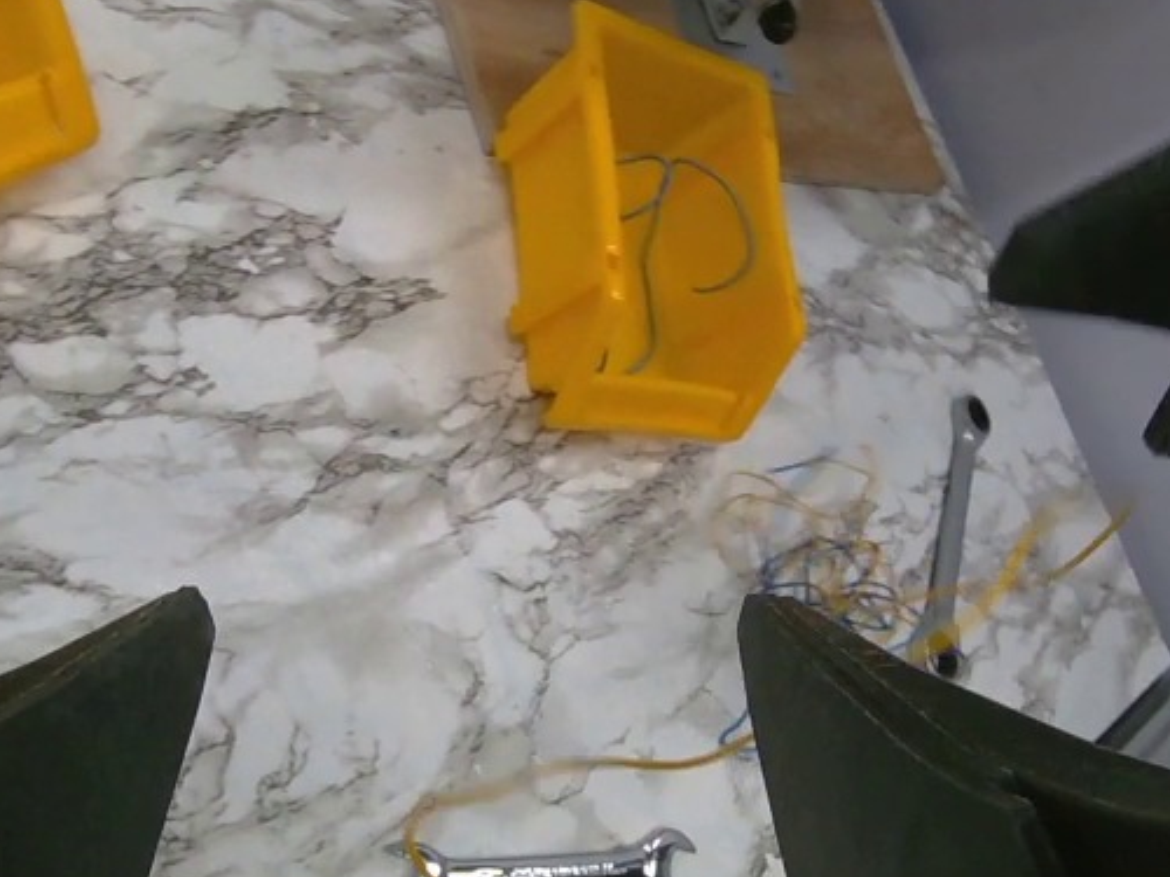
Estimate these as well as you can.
Could you estimate how far the wrench at pixel (639, 861) is from the camera in millimetres?

393

Is the width of the yellow bin at pixel (661, 328) above 300 mm?

no

the depth at the yellow bin at pixel (661, 328) in millimetres?

490

Need the yellow bin at pixel (661, 328)'s length. I need it in millimetres.

184

